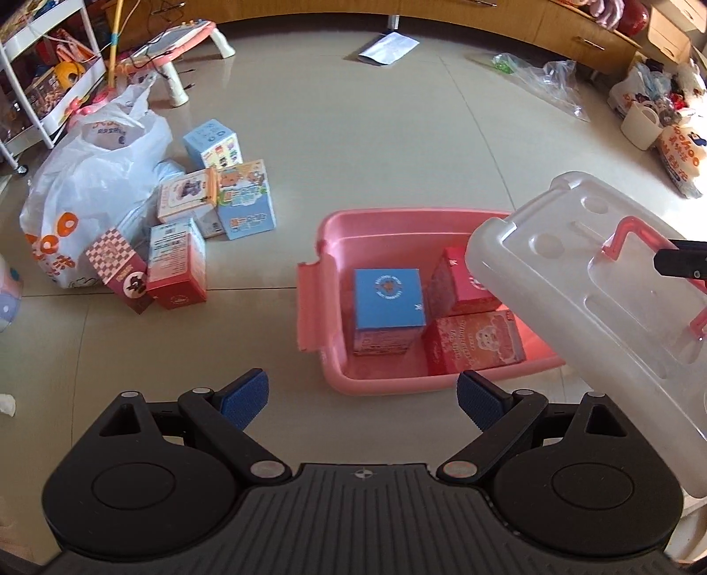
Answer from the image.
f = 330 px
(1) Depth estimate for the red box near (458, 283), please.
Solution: 35.5 centimeters.
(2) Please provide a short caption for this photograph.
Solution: Small colourful boxes in and around a pink bin
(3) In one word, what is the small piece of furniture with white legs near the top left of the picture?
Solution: Stool
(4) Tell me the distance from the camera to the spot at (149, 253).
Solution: 40.0 centimeters.
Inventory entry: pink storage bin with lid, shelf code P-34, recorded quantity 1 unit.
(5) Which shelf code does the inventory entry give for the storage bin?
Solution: The inventory entry gives the shelf code as P-34.
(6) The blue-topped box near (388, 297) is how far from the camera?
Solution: 34.4 centimeters.
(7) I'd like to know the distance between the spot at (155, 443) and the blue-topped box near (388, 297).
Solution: 29.4 centimeters.
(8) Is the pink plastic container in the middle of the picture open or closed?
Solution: The pink plastic container is open.
